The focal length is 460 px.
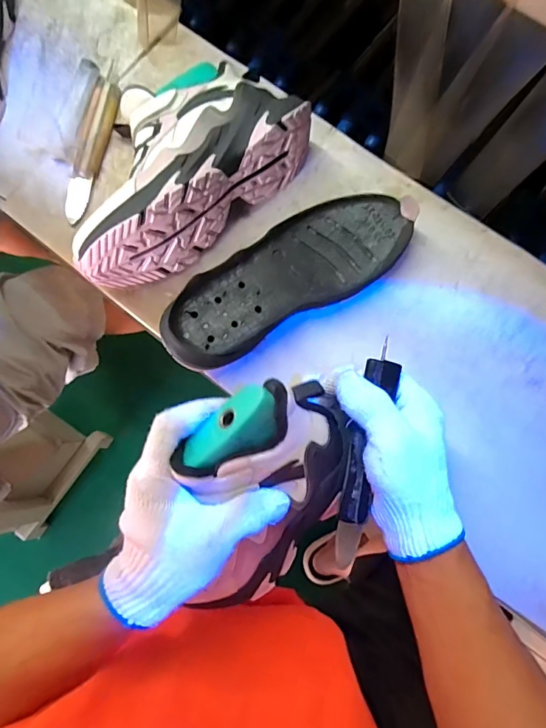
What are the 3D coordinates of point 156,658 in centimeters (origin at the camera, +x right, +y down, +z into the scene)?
(-9.6, 24.2, 37.6)

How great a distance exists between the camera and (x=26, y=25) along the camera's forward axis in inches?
21.08

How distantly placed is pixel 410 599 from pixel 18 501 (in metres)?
0.895

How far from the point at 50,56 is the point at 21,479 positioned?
0.785 meters

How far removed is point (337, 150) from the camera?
494 millimetres

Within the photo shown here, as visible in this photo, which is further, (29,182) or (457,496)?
(29,182)

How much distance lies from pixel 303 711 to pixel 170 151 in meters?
0.461

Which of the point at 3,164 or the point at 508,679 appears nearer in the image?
the point at 508,679

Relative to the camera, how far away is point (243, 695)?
34.8cm

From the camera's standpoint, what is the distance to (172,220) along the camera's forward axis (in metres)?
0.397

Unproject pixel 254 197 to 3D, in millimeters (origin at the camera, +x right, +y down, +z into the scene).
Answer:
(-18, -168, 462)

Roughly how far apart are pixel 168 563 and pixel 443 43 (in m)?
0.430

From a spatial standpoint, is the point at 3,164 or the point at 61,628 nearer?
the point at 61,628

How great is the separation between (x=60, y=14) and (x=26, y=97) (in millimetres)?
116

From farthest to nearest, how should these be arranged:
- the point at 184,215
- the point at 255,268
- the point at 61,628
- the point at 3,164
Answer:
1. the point at 3,164
2. the point at 255,268
3. the point at 184,215
4. the point at 61,628

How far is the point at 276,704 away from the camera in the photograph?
0.341m

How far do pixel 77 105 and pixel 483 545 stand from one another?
1.983 feet

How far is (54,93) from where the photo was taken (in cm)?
50.9

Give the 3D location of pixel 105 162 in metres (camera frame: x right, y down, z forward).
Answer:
(-0.181, -0.217, 0.495)

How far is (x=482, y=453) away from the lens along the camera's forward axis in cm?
43.6

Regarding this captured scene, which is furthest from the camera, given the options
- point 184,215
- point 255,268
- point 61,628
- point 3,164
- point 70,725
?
point 3,164

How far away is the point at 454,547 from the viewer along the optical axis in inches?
13.11

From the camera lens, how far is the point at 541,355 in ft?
1.466
